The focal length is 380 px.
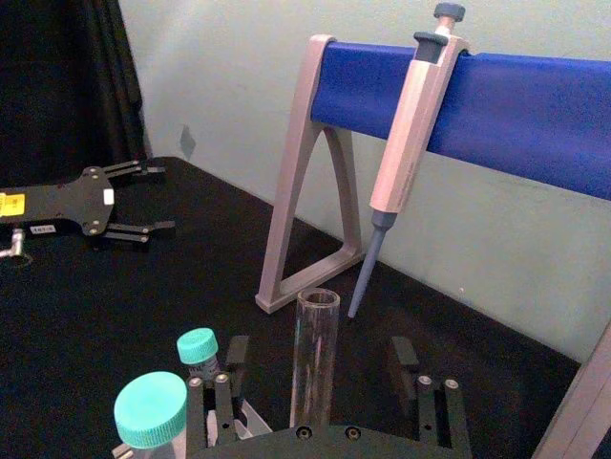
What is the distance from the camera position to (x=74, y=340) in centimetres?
37.8

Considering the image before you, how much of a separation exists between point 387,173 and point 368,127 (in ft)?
0.197

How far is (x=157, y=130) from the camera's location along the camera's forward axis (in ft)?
2.948

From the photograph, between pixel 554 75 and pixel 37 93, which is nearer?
pixel 554 75

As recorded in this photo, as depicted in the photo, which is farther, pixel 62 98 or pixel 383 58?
pixel 62 98

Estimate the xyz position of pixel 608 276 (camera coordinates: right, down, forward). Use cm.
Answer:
(26.5, 4.1, 32.3)

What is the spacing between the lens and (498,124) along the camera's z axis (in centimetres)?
23.4

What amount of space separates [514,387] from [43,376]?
0.427 m

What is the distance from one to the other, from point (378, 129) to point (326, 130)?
102 millimetres

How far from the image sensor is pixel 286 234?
387mm

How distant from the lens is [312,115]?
344mm

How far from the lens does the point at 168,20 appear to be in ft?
2.270

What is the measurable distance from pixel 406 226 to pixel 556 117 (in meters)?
0.257

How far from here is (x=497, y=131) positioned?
234mm

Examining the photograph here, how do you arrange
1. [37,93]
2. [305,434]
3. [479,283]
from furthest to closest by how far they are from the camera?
[37,93] > [479,283] > [305,434]

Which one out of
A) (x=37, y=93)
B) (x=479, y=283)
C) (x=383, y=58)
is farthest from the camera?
(x=37, y=93)

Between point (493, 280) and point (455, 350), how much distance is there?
8.9cm

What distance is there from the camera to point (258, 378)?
34.3 centimetres

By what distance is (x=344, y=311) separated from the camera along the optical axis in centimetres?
42.3

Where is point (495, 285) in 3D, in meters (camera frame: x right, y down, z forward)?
(0.207, 0.060, 0.401)

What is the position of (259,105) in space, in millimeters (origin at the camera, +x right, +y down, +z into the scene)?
(-69, -195, 592)

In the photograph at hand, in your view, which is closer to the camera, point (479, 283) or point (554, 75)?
point (554, 75)

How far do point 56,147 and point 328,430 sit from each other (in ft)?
3.199
